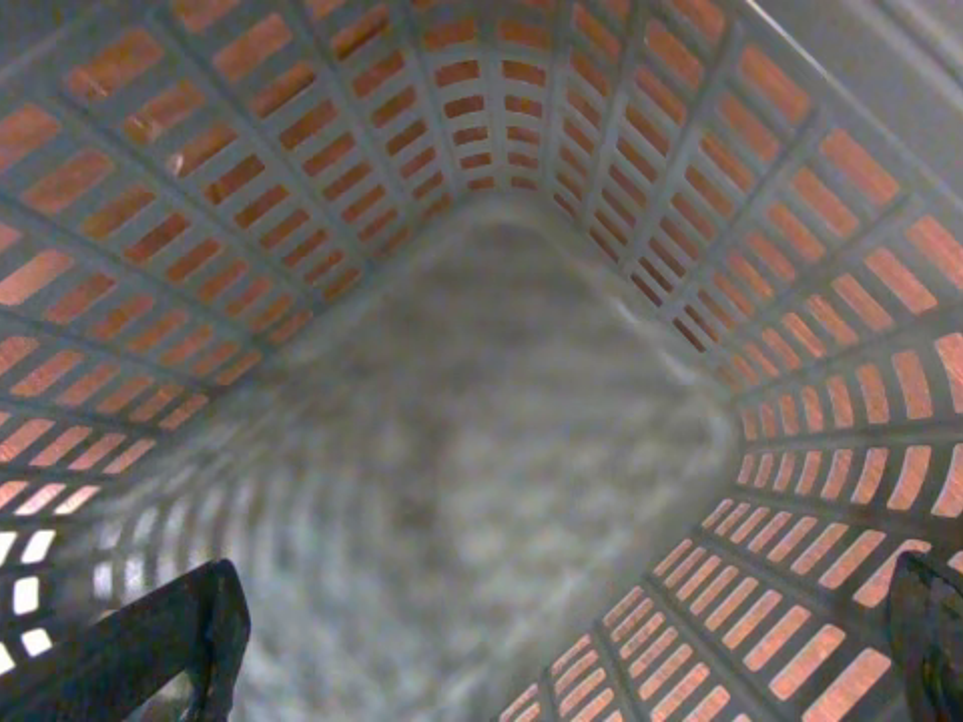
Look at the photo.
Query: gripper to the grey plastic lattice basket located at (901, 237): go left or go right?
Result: Right.
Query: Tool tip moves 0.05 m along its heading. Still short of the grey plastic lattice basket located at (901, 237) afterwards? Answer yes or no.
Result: Yes.
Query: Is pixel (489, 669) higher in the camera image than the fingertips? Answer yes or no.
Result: No.
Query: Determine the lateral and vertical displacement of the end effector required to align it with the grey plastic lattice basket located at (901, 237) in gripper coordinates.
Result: Right: 0.097 m; up: 0.022 m.
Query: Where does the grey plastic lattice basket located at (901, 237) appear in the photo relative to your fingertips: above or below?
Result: Above.
